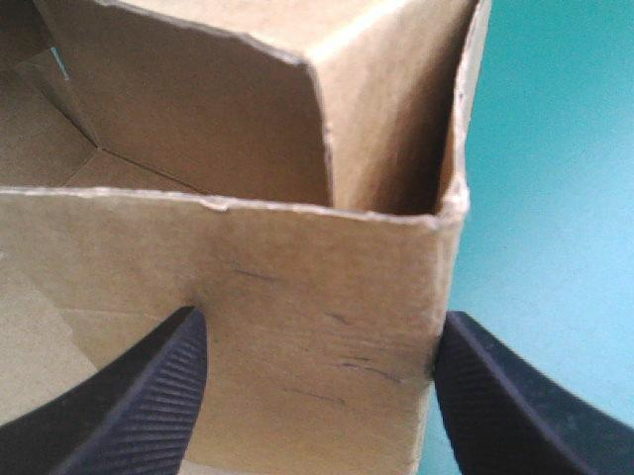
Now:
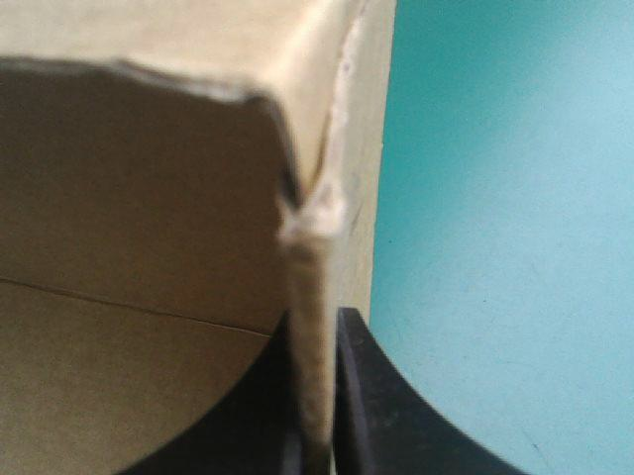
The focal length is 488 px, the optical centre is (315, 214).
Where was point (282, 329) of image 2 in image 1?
on the gripper
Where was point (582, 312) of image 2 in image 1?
[587, 270]
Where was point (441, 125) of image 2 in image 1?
[499, 94]
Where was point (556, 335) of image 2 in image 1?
[557, 285]
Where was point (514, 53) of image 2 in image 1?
[587, 35]
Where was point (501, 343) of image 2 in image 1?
[506, 284]
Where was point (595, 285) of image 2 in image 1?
[606, 250]
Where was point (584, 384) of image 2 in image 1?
[572, 327]
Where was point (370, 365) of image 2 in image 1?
on the gripper
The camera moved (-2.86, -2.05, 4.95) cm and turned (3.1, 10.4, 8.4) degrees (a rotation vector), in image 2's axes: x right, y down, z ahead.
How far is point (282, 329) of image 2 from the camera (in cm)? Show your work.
Match in image 1: it moves with the camera, so can't triangulate
Depth ≈ 10.5 cm
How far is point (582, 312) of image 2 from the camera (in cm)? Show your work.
Match in image 1: (587, 270)
Lens distortion: small
Without the rotation = (587, 270) rotated by (-3.1, -10.4, -8.4) degrees = (488, 260)
Disparity in x = 488 - 582 = -94 px
Pixels from centre = 488 - 315 = 173 px
Depth = (focal length * move right - pixels from centre * move ahead) / disparity = (488 * (-2.86) - 173 * 4.95) / (-94) = (-1395.68 - 856.35) / (-94) = -2252.03 / (-94) = 24.0 cm
